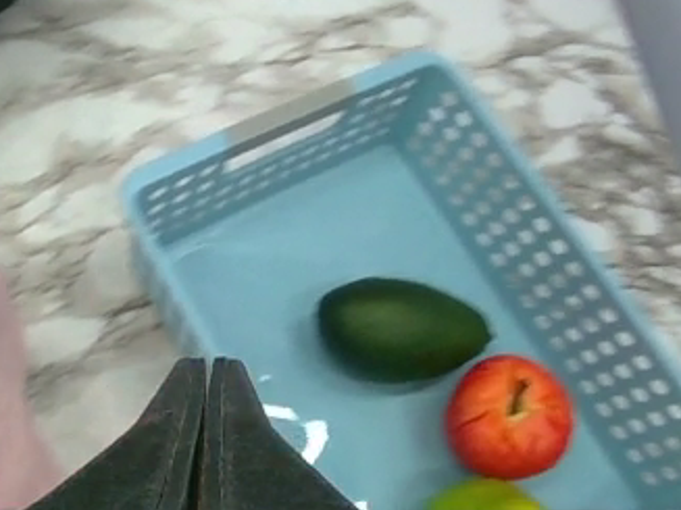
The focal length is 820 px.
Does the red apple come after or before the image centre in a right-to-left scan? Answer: before
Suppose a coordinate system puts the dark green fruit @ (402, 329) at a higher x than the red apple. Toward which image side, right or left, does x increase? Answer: left
